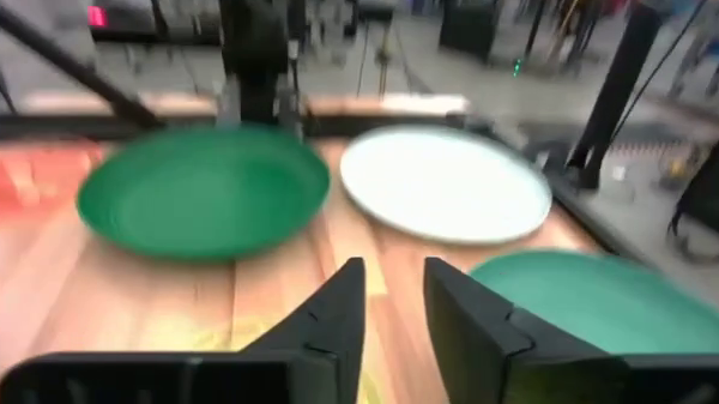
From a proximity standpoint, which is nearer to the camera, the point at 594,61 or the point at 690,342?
the point at 690,342

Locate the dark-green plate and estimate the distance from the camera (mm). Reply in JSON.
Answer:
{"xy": [204, 191], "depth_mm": 438}

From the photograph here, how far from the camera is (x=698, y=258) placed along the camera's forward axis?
1.74 m

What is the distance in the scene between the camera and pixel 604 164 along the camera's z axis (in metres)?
2.41

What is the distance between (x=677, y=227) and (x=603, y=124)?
0.63m

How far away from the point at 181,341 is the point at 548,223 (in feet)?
1.30

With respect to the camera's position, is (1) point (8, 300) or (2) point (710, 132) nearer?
(1) point (8, 300)

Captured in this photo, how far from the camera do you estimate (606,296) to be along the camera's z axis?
34.2cm

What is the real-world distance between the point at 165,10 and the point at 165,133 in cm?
16.5

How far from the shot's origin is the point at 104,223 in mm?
362

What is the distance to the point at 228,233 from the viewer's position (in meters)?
0.39

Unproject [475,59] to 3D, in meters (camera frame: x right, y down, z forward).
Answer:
(1.216, -1.499, 4.086)

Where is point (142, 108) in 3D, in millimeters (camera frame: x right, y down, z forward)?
(-282, -121, 505)

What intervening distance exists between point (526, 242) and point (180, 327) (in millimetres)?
344

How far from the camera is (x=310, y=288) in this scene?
0.34 metres

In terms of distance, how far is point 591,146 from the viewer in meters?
2.04

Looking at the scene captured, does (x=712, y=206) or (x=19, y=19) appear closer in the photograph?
(x=19, y=19)

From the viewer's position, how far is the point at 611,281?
1.137 ft
